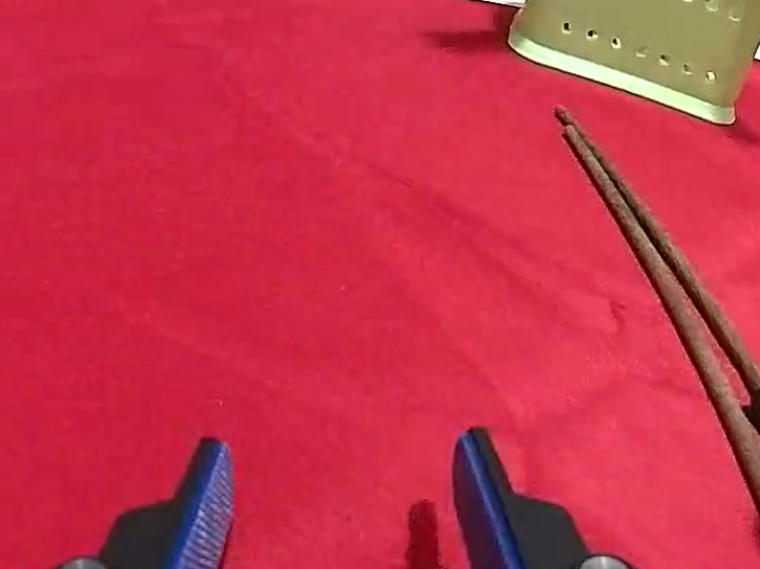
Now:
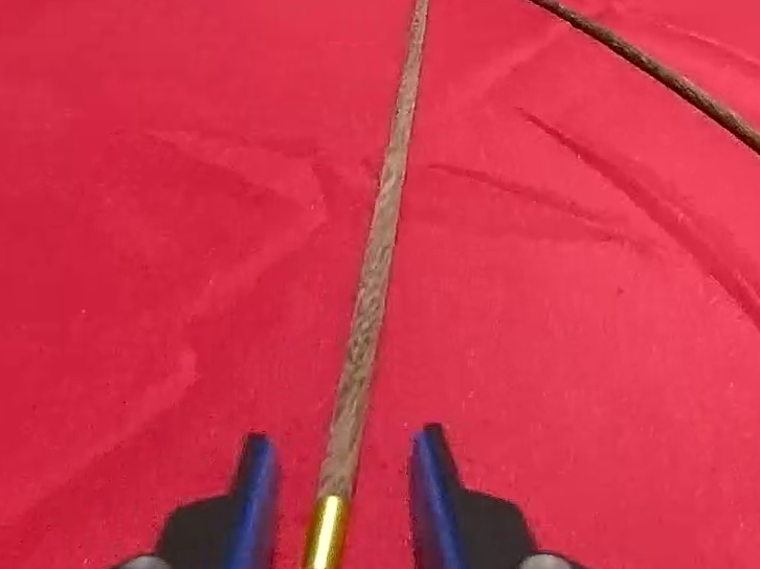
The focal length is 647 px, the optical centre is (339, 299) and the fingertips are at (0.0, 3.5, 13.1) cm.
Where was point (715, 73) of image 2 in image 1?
out of view
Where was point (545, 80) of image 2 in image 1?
out of view
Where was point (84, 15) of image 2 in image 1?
[345, 47]
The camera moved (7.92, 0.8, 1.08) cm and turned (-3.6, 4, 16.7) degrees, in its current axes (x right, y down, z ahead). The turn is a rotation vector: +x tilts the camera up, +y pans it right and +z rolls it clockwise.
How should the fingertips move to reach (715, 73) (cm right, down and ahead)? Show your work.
Same point in image 1: out of view, so can't triangulate
Depth: about 22.8 cm
Right of the camera: about 15.9 cm
Down from the camera: about -9.6 cm
Offset = (right, down, depth) - fingertips = (15.9, -9.6, 22.8) - (0.0, 3.5, 13.1) = (15.9, -13.1, 9.7) cm
Between the fingers? no
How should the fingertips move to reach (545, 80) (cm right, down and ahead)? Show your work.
Same point in image 1: out of view, so can't triangulate
Depth: about 22.2 cm
Right of the camera: about 7.7 cm
Down from the camera: about -8.2 cm
Offset = (right, down, depth) - fingertips = (7.7, -8.2, 22.2) - (0.0, 3.5, 13.1) = (7.7, -11.7, 9.1) cm
Between the fingers? no
